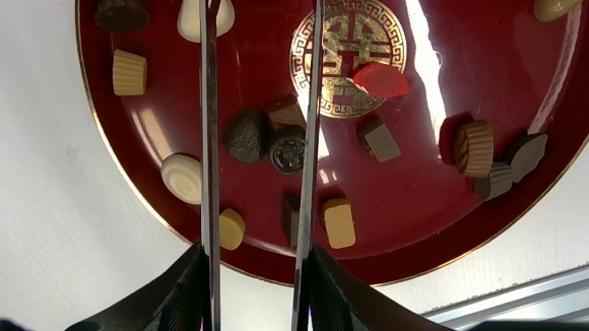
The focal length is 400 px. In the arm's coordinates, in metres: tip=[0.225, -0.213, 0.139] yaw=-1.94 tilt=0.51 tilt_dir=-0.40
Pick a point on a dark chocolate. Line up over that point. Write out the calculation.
Dark chocolate: pixel (120, 12)
Where the gripper would land: (254, 165)
Error right in the image ~ -0.070 m
Error up in the image ~ 0.090 m
Image right, in the arm's axes = (cos(yaw), sin(yaw)) = (cos(-1.94), sin(-1.94)) = (-0.361, -0.933)
Image up, in the arm's axes = (-sin(yaw), cos(yaw)) = (0.933, -0.361)
Move = error right * image right + error up * image up = -0.070 * (-0.361, -0.933) + 0.090 * (0.933, -0.361) = (0.109, 0.033) m
Target = tip + move = (0.225, -0.213) + (0.109, 0.033) = (0.334, -0.180) m
Distance to move = sqrt(0.109**2 + 0.033**2) = 0.114 m
Lined up before the move (within 0.02 m)? 0.114 >= 0.02, so no
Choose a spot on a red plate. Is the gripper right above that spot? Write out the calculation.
Red plate: pixel (452, 20)
Where the gripper would land: (254, 165)
Error right in the image ~ 0.116 m
Error up in the image ~ 0.089 m
Image right, in the arm's axes = (cos(yaw), sin(yaw)) = (cos(-1.94), sin(-1.94)) = (-0.361, -0.933)
Image up, in the arm's axes = (-sin(yaw), cos(yaw)) = (0.933, -0.361)
Move = error right * image right + error up * image up = 0.116 * (-0.361, -0.933) + 0.089 * (0.933, -0.361) = (0.041, -0.140) m
Target = tip + move = (0.225, -0.213) + (0.041, -0.140) = (0.266, -0.353) m
Distance to move = sqrt(0.041**2 + (-0.140)**2) = 0.146 m
Lined up (within 0.02 m)? 0.146 >= 0.02, so no
